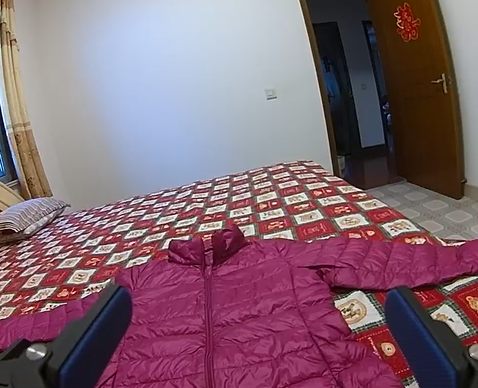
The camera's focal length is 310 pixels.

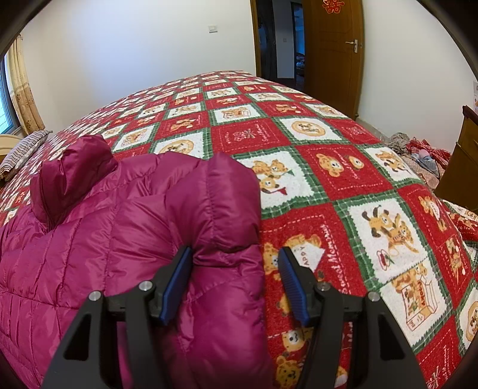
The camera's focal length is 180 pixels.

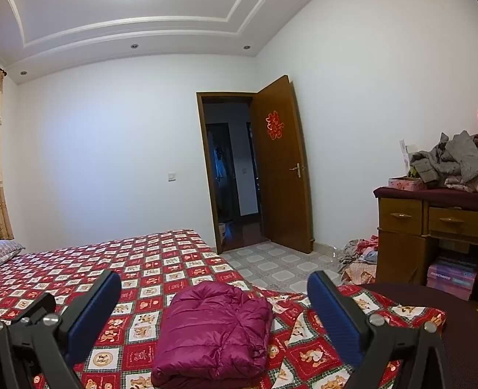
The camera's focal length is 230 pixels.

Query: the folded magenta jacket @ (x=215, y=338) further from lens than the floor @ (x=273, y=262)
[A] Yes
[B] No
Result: [B]
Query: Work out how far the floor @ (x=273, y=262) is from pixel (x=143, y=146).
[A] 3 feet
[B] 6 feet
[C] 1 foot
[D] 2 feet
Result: [B]
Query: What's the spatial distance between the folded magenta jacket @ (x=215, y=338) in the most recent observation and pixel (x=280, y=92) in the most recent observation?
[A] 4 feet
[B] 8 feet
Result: [B]
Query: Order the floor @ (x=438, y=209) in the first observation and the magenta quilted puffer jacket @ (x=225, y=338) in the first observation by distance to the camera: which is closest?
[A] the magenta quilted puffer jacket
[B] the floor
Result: [A]
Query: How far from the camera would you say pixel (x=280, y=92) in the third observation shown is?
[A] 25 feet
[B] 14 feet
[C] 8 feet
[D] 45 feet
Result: [C]
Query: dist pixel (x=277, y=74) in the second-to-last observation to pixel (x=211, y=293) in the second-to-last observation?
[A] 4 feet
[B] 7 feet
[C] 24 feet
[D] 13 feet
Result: [D]
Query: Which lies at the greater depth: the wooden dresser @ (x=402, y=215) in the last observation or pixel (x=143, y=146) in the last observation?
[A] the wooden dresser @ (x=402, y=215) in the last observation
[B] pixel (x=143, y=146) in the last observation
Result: [B]
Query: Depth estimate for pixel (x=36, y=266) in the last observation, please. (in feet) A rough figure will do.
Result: 3 feet
